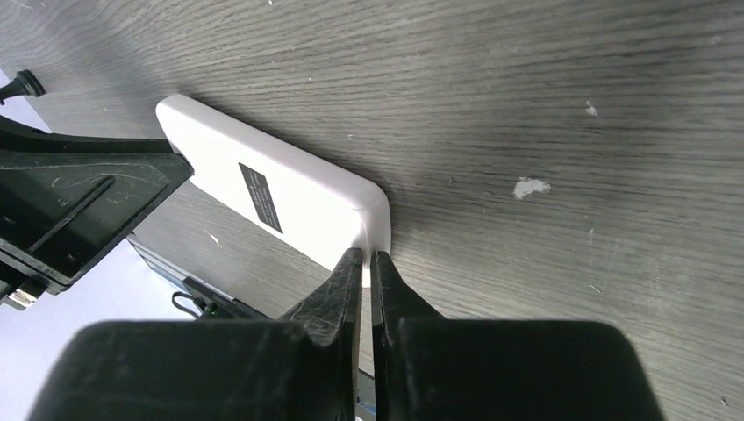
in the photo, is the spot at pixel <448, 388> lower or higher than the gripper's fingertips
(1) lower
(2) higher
1
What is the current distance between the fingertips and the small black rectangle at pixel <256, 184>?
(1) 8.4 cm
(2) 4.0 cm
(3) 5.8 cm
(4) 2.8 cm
3
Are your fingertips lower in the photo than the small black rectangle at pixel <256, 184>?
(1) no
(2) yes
2
